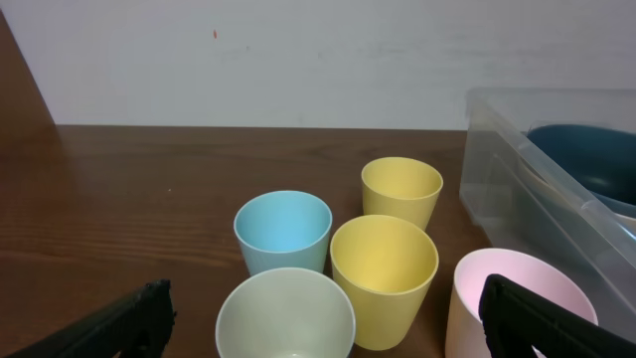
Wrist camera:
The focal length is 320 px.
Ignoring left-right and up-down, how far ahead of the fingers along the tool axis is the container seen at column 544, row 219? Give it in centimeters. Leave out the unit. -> 13.3
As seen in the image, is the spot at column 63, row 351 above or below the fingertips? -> Below.
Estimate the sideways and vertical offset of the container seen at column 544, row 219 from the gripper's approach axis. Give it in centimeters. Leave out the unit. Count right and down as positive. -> (+16.9, +6.1)
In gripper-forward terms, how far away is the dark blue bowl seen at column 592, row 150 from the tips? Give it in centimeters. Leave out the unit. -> 27.9
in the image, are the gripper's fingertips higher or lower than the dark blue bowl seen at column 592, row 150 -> Lower.
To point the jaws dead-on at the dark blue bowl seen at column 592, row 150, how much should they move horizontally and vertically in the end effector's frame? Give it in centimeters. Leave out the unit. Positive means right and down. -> (+31.7, +6.1)
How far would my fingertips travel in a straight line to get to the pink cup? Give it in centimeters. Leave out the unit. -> 19.2
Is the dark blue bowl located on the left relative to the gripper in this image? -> Nope.
